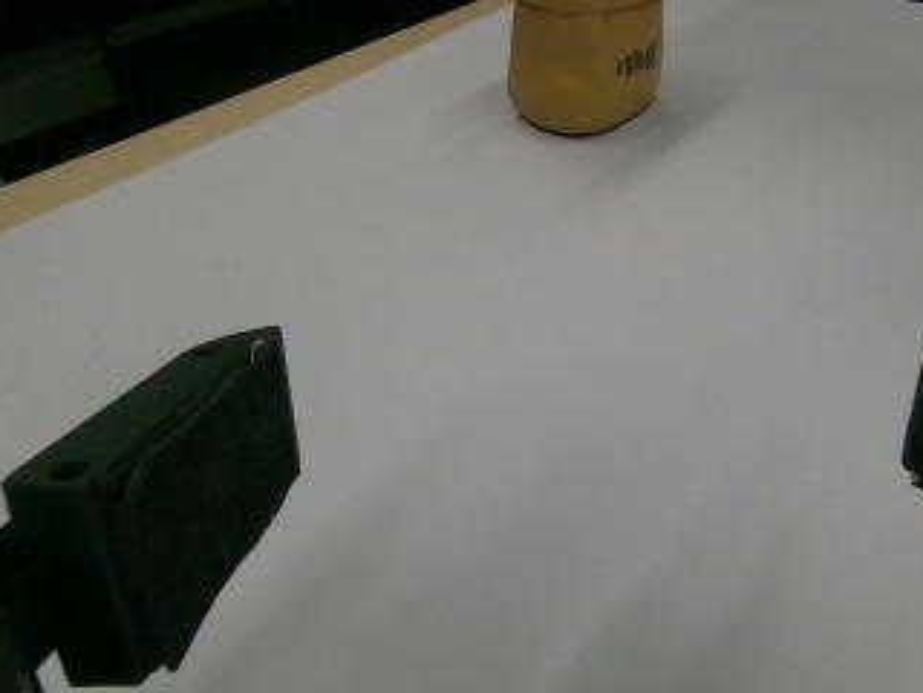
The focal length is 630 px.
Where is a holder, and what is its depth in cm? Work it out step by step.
Pixel: (586, 67)
Edge pixels: (509, 67), (659, 67)
Apparent size = 659 - 509 = 150 px
Actual size ≈ 7.7 cm
Depth = focal length × actual size / apparent size = 630 × 7.7 / 150 = 32.3 cm
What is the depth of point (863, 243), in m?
0.252
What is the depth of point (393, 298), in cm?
23.9
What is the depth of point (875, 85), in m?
0.357
